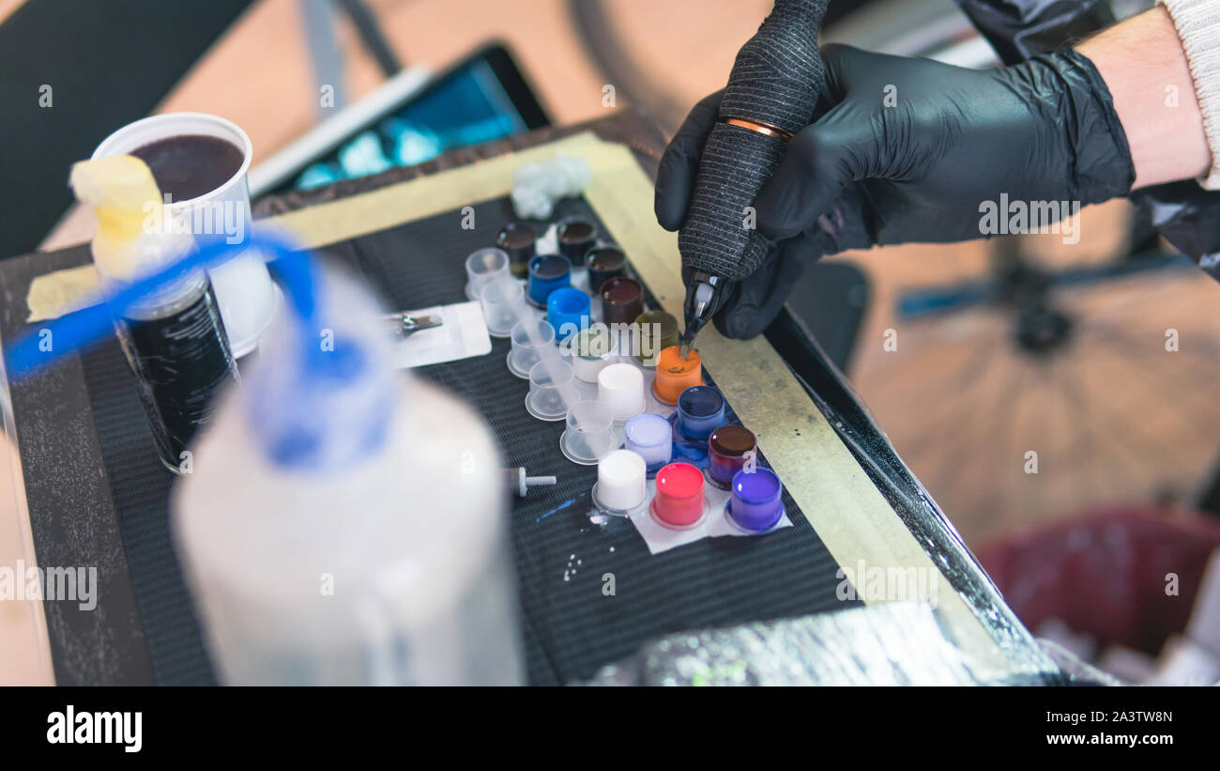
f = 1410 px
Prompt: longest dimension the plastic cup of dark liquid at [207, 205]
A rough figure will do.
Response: Around 8 centimetres, longest side.

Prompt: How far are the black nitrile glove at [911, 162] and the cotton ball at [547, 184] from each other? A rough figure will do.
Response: Around 15 centimetres, point to point.

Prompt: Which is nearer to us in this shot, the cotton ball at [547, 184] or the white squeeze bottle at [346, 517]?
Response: Should be the white squeeze bottle.

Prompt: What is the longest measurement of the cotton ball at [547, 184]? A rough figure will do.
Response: My estimate is 3 centimetres.

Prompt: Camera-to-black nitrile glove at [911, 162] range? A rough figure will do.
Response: Estimated at 50 centimetres.

